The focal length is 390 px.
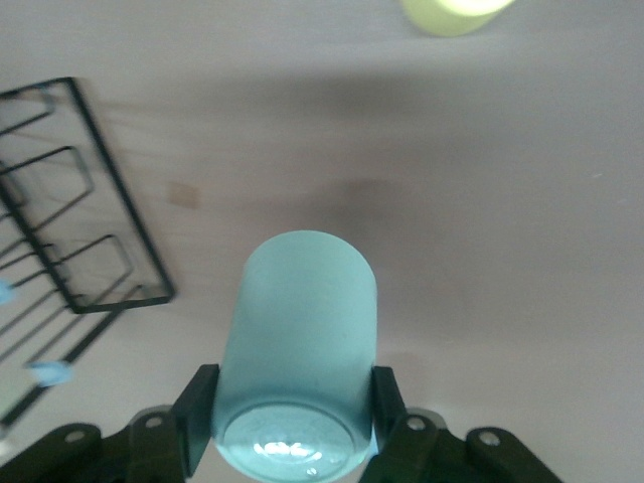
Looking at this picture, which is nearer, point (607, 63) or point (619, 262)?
point (607, 63)

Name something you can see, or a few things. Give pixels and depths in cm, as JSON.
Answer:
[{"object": "table", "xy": [483, 252], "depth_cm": 35.0}]

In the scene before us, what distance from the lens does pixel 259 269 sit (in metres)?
0.175

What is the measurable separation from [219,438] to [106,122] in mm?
309

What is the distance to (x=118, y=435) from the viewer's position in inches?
4.52

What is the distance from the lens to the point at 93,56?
1.020ft

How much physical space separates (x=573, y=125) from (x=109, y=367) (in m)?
0.553

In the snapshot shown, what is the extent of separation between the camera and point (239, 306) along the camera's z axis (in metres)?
0.166

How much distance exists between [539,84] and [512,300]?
19.3 cm

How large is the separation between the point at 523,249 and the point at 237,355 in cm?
29.3

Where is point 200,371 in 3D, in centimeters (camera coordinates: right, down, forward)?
(-4.7, 4.9, 14.7)

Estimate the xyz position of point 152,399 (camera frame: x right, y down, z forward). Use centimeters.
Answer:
(-22.3, 20.4, 50.2)

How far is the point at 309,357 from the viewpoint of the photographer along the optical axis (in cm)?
13.0

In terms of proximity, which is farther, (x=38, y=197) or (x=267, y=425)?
(x=38, y=197)

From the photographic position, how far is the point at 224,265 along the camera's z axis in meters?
0.390

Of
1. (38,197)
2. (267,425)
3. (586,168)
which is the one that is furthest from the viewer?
(38,197)

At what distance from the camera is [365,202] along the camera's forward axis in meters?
0.342

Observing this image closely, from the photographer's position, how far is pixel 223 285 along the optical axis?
0.403 metres
